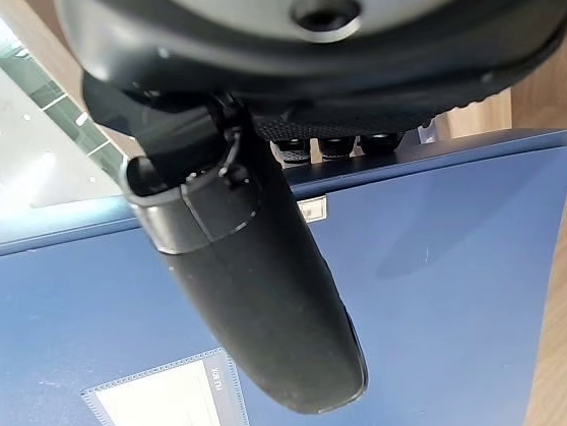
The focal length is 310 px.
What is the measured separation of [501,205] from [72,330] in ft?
0.578

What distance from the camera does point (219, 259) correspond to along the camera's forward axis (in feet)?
0.202

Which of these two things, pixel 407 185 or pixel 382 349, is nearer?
pixel 407 185

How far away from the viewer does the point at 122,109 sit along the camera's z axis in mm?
60

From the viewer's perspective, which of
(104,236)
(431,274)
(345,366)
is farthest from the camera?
(431,274)

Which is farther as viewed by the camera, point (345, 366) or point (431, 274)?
point (431, 274)

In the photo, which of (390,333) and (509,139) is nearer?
(509,139)

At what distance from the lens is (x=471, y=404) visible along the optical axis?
7.55 inches

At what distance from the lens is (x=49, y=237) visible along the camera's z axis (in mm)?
102

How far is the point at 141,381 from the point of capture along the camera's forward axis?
0.136 m

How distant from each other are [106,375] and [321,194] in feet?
0.384

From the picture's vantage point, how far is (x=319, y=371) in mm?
76

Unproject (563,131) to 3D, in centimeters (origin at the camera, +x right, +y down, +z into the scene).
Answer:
(11.4, -3.3, 12.1)

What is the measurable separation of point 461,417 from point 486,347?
0.065m

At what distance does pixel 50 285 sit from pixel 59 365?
0.130ft

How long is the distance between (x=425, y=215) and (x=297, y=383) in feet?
0.267

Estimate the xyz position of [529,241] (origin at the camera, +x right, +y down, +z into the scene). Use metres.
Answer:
(0.114, 0.013, 0.138)

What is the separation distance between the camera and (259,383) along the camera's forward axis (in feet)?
0.257

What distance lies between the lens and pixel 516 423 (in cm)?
21.5

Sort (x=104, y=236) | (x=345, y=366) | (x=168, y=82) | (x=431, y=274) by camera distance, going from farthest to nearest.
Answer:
1. (x=431, y=274)
2. (x=104, y=236)
3. (x=345, y=366)
4. (x=168, y=82)

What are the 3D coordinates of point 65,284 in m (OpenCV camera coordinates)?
(-0.075, 0.025, 0.109)

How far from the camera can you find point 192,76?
5.2cm
